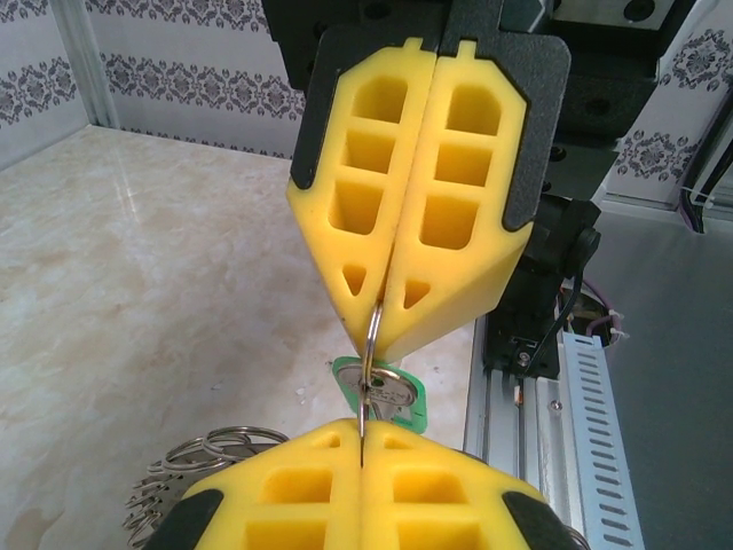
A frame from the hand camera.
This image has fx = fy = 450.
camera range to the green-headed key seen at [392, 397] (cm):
9.3
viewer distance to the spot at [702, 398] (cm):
41.3
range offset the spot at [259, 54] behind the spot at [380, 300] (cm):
62.9
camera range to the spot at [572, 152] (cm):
13.1
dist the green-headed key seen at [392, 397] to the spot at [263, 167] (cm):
66.9
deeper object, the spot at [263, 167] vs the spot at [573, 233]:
spot at [263, 167]
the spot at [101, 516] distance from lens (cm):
30.8
